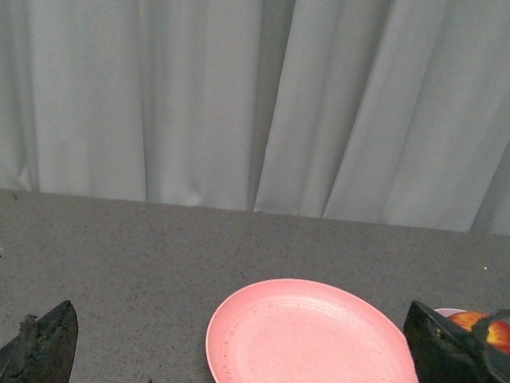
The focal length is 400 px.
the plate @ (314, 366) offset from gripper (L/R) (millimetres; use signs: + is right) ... +114
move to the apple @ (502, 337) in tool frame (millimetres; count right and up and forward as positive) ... [+296, -214, +214]
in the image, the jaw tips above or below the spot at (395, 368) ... above
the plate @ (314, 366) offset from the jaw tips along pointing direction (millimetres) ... 224
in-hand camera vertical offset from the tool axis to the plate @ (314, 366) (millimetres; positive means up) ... -266
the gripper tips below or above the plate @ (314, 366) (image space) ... above
